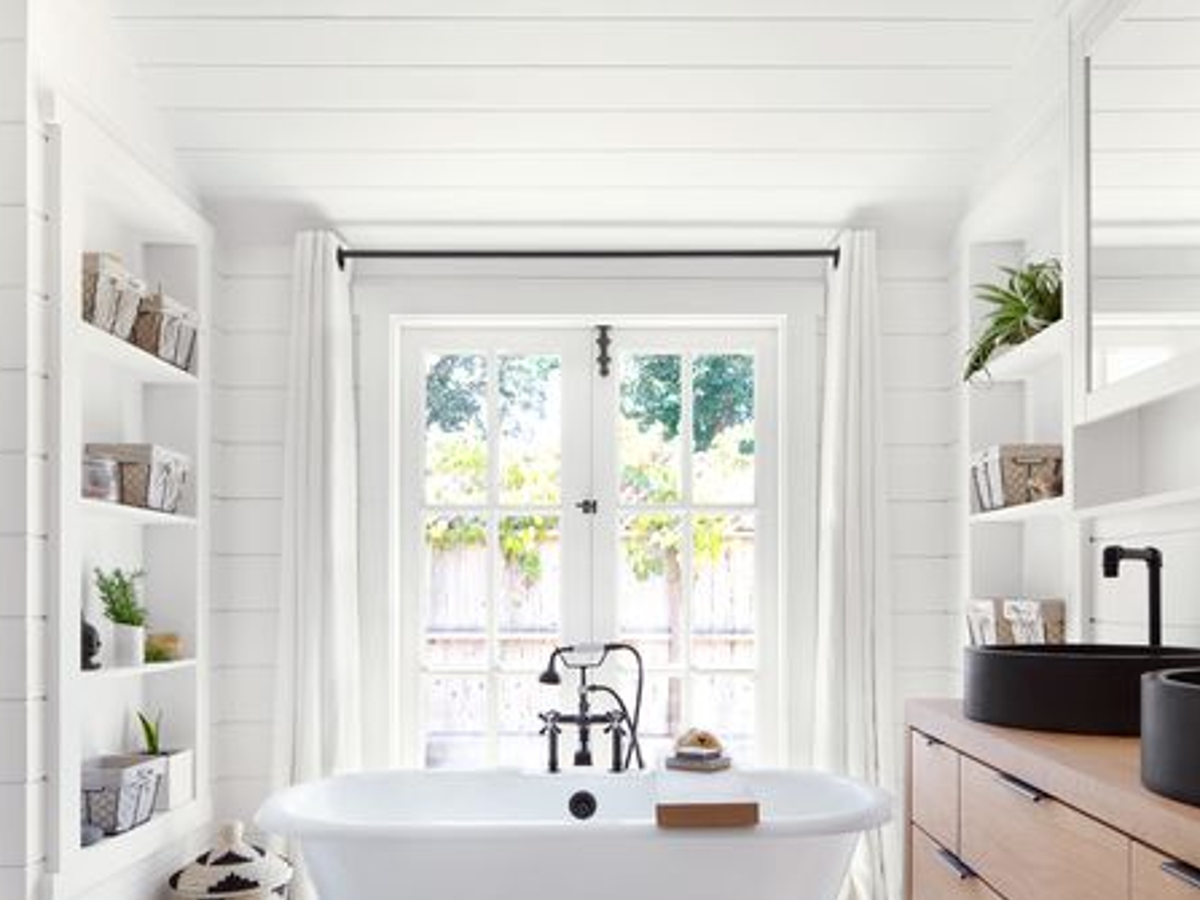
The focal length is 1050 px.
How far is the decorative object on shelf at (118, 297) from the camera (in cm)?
259.6
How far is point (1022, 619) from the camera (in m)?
2.594
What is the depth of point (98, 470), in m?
2.596
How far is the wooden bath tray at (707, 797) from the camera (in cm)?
289.1
